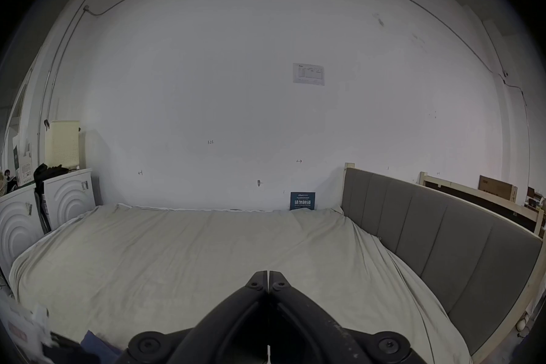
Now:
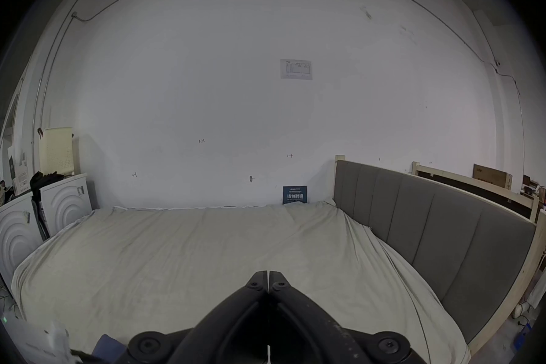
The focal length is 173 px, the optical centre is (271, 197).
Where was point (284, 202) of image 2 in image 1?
[291, 208]
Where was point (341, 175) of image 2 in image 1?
[350, 183]
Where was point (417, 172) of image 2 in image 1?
[425, 183]
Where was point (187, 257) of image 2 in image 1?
[192, 261]
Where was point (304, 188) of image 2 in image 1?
[312, 194]
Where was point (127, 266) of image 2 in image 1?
[130, 266]
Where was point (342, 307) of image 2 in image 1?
[351, 318]
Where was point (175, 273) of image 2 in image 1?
[180, 277]
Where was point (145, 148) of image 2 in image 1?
[152, 146]
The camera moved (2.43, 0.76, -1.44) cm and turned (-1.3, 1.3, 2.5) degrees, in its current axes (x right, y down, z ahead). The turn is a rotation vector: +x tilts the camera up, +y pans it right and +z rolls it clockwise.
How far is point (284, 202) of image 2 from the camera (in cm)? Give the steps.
Match in image 1: (291, 208)
Lens distortion: small
Without the rotation = (291, 208) rotated by (1.3, -1.3, -2.5) degrees = (287, 203)
Parallax in x = 287 - 284 = 3 px, too small to triangulate
Depth ≈ 127.2 cm
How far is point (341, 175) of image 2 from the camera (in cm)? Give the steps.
Match in image 1: (350, 183)
Lens distortion: too large to triangulate
Depth ≈ 102.8 cm
